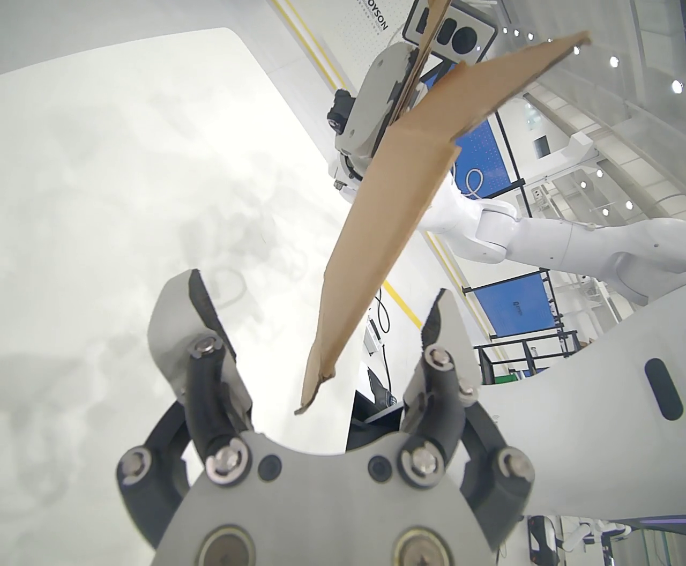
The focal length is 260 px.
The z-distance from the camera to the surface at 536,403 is 0.380 meters.
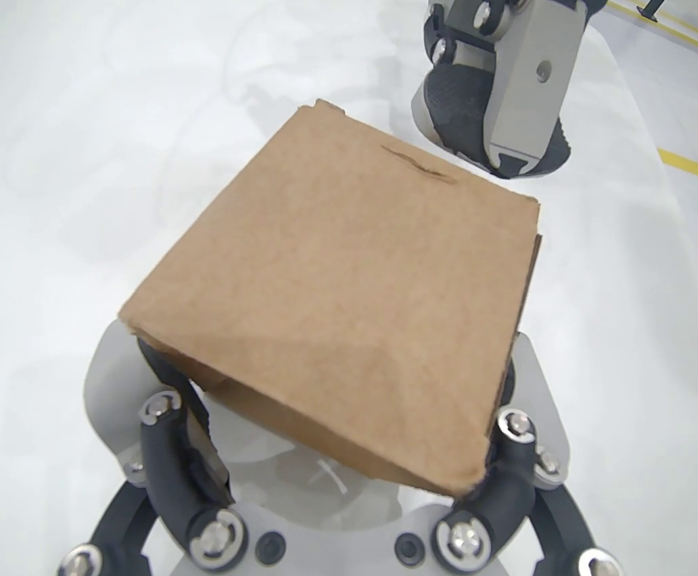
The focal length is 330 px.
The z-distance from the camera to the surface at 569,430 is 0.155 meters.
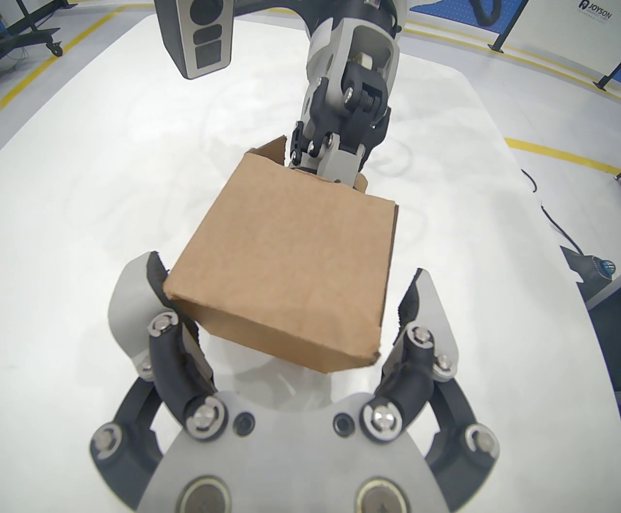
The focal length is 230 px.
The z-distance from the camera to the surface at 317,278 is 0.089 meters.
